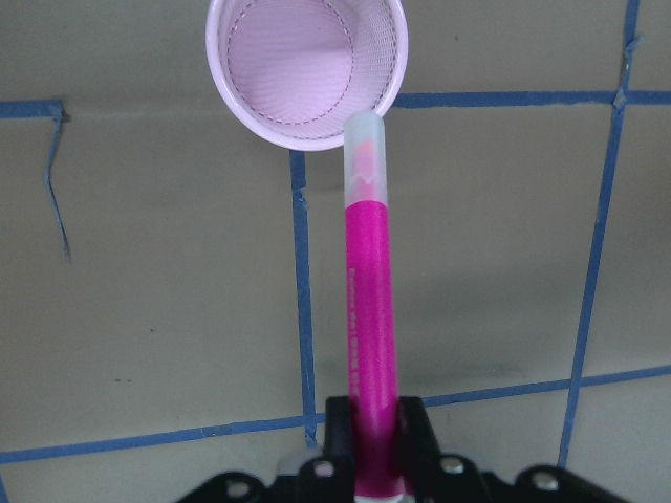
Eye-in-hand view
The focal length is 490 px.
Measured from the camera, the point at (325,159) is 33.1 centimeters away.
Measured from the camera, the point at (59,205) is 31.0 centimeters away.
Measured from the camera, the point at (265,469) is 40.4 centimeters away.
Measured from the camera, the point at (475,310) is 39.2 centimeters away.
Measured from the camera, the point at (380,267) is 16.1 centimeters away.
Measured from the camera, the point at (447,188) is 35.4 centimeters away.
